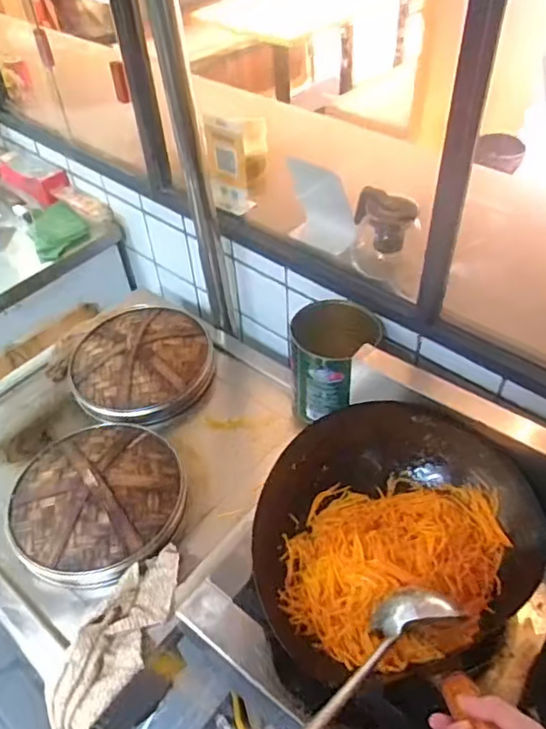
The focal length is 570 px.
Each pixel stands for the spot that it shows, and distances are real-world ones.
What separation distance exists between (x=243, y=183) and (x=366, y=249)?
29.5 cm

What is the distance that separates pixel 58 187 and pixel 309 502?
110.2 centimetres

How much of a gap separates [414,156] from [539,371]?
814mm

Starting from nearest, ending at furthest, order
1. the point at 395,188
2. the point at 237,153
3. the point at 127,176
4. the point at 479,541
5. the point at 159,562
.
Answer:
the point at 479,541, the point at 159,562, the point at 237,153, the point at 127,176, the point at 395,188

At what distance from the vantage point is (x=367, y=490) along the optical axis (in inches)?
33.02

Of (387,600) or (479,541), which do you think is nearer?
(387,600)

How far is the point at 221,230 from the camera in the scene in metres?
1.11

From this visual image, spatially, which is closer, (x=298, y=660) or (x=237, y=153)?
(x=298, y=660)

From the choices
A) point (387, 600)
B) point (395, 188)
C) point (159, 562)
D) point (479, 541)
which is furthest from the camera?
point (395, 188)

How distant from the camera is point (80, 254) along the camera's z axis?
4.442 ft

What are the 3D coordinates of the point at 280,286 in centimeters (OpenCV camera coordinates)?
(1.5, -15.3, 112.1)

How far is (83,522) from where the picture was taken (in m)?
0.87

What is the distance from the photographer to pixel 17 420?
42.48 inches

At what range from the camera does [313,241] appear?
3.478ft

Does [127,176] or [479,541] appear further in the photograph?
[127,176]

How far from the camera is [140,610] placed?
31.93 inches

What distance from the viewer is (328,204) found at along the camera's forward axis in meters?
1.01

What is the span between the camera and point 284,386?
1133mm

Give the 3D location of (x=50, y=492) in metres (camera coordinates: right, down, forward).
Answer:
(-0.356, 0.204, 0.913)

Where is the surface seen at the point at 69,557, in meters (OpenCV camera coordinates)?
(-0.303, 0.287, 0.851)

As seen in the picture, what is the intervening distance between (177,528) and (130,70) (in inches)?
32.61

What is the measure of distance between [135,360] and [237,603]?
0.49m

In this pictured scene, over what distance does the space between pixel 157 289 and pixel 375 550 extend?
95.2cm
